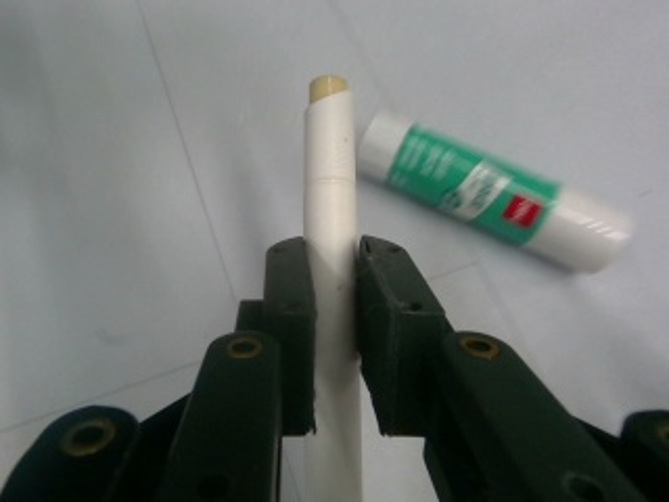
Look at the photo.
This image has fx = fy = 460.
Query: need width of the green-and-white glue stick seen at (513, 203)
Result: 0.024 metres.
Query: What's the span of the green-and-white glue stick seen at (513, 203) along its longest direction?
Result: 0.096 metres.
